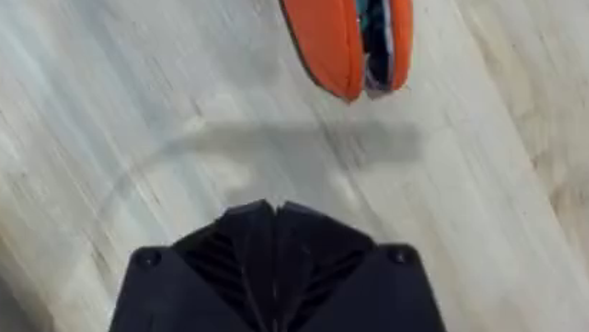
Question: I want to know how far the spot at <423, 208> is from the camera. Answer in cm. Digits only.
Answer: 42.4

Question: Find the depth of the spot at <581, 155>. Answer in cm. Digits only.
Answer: 43.2

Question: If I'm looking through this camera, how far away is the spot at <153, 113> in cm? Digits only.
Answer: 39.4

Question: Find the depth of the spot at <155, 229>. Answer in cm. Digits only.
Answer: 40.5

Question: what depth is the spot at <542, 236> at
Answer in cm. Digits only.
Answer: 43.8

